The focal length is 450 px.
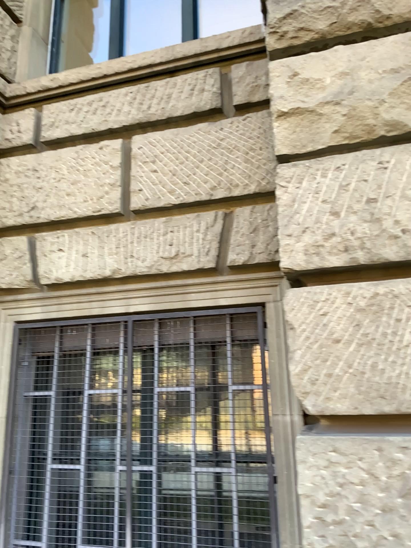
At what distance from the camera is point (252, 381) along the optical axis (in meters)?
2.11

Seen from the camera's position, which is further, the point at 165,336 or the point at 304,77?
the point at 165,336

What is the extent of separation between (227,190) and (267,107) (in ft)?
1.66

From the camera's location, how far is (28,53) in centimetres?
306

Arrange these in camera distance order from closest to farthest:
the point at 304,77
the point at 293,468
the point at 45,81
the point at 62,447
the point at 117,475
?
1. the point at 293,468
2. the point at 304,77
3. the point at 117,475
4. the point at 62,447
5. the point at 45,81

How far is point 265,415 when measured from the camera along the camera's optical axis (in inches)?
80.0

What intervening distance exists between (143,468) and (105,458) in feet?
0.71

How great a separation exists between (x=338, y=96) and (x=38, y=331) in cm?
196

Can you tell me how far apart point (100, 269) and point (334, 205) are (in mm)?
1240

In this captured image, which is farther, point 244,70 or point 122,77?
point 122,77

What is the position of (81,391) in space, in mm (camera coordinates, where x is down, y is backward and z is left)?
(639, -2344, 637)

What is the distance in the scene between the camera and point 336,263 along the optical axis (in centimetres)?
163

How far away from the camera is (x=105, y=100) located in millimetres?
2625

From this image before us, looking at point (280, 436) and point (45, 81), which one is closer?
point (280, 436)

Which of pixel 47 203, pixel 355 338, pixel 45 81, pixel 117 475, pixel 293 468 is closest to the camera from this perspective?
pixel 355 338

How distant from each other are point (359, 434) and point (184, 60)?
6.82 feet

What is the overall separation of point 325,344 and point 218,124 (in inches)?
52.8

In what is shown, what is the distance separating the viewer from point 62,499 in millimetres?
2275

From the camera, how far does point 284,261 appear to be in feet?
5.52

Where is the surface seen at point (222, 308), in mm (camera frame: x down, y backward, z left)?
(199, -2252, -89)

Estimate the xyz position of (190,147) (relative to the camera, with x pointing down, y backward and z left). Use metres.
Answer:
(-0.63, -2.37, 0.07)

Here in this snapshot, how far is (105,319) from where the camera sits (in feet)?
7.88

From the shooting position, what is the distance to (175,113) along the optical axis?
2453 millimetres
